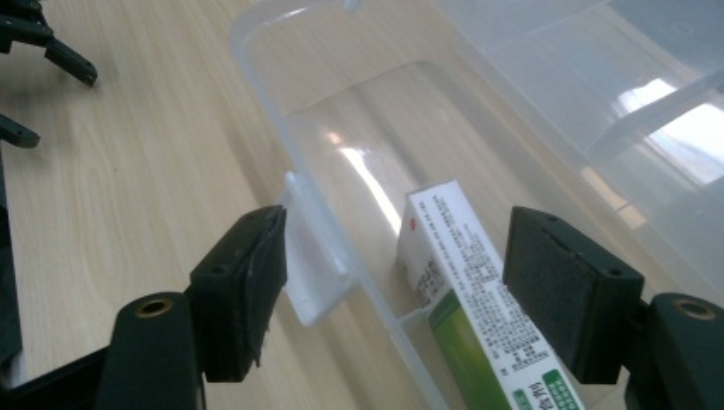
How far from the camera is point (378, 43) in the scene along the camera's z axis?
1.242 feet

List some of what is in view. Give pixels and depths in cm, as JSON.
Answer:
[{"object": "carton", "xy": [478, 299], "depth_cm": 16.5}]

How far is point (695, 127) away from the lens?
325 mm

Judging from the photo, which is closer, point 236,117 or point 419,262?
point 419,262

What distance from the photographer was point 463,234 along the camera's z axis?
0.179 m

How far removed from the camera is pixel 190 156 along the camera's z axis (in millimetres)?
321

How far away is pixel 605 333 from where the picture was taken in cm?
7.0

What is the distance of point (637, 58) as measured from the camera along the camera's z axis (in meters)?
0.361

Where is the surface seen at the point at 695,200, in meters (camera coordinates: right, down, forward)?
(0.268, -0.003, 0.295)

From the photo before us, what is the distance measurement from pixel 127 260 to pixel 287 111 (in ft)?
0.587

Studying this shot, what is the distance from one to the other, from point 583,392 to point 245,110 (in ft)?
1.120

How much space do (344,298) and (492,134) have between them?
21.9 cm

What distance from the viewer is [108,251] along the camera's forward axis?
0.283 meters

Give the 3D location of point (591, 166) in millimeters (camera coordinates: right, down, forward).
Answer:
(194, -32, 311)

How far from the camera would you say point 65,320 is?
0.261 m

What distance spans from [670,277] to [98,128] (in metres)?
0.486

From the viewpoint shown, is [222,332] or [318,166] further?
[318,166]

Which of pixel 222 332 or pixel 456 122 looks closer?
pixel 222 332
